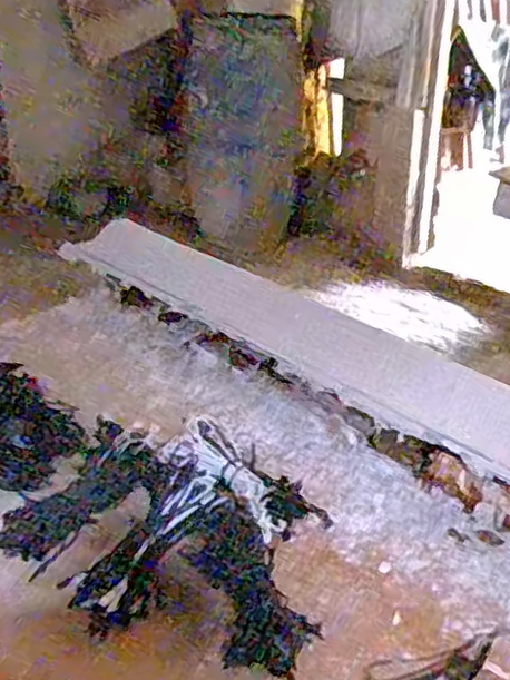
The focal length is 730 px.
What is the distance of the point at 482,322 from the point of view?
254.6 centimetres

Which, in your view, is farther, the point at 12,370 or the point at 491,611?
the point at 12,370

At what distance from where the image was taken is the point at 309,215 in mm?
2855

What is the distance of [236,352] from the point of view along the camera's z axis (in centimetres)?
84.4

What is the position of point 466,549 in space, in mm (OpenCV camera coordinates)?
(174, 173, 584)

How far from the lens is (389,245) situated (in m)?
2.79

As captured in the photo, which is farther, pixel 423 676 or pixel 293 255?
pixel 293 255

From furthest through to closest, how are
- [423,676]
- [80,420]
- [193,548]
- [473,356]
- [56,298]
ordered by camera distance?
[473,356], [56,298], [80,420], [193,548], [423,676]

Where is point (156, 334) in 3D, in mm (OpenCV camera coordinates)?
(-118, -6, 883)

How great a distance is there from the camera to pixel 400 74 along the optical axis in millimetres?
2581

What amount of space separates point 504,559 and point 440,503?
7.5cm

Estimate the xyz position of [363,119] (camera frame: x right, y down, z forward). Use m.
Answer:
(0.419, -0.847, 2.785)

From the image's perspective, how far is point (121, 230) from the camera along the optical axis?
0.99m

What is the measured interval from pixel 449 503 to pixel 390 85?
2291 mm

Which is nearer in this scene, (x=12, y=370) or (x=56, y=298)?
(x=12, y=370)

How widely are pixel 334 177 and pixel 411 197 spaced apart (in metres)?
0.32

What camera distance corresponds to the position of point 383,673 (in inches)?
19.13

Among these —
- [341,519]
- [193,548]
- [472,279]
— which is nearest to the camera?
[193,548]

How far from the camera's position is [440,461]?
633mm

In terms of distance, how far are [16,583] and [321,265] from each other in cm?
232.9

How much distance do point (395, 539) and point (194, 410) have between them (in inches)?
10.24

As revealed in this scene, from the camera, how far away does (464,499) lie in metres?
0.62

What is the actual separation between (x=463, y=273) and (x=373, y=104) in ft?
2.38
